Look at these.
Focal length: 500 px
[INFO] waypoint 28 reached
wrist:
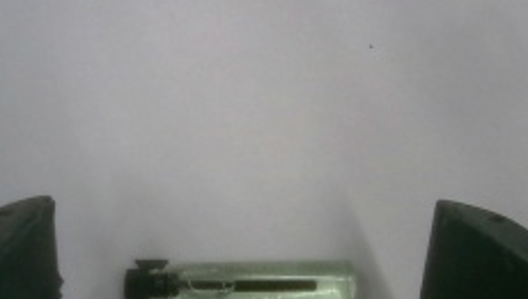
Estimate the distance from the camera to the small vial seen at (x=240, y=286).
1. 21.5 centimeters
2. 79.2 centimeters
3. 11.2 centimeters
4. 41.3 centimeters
3

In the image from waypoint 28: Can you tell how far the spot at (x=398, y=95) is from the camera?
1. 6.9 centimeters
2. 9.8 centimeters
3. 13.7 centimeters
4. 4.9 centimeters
3

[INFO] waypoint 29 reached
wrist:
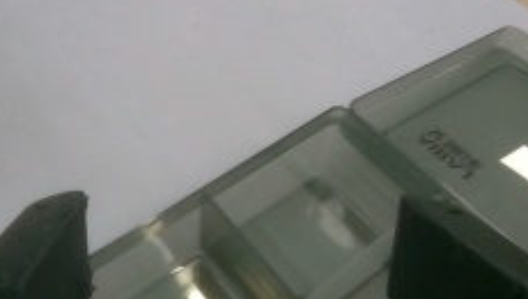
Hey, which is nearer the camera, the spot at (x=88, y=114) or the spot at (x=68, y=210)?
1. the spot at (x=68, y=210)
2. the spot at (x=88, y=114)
1

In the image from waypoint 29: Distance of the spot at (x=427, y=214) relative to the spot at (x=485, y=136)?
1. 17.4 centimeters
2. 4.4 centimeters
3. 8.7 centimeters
1

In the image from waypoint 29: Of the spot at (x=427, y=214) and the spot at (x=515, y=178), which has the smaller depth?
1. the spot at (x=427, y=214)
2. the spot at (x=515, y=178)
1

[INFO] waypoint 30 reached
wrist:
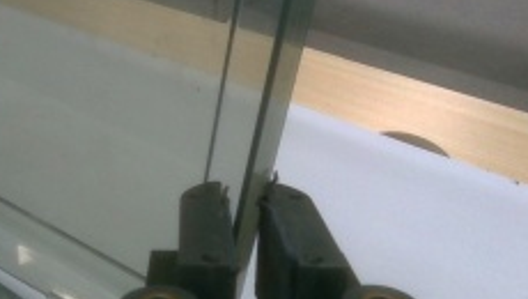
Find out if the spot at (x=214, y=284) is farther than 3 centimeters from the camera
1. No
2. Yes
2

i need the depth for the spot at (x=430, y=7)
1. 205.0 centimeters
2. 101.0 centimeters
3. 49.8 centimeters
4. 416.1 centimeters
1

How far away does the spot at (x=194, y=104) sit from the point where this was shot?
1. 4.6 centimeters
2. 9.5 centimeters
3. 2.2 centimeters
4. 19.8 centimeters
2

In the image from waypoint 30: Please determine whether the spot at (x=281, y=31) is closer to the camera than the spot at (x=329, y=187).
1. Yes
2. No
1

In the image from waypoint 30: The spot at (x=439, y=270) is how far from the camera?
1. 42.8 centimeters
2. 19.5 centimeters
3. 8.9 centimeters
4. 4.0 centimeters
2

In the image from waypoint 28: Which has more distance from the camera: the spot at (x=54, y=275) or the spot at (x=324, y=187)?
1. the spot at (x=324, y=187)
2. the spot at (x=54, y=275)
1

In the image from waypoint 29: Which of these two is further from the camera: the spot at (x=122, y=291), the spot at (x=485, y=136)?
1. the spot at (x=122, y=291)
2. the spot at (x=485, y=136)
2

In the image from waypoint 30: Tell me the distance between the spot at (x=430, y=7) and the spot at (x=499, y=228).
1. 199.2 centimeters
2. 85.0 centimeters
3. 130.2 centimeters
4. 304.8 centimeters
1

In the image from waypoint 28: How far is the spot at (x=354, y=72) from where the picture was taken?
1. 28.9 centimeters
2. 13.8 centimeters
2

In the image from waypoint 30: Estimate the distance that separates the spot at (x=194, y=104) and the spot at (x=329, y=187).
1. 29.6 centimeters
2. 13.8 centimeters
2

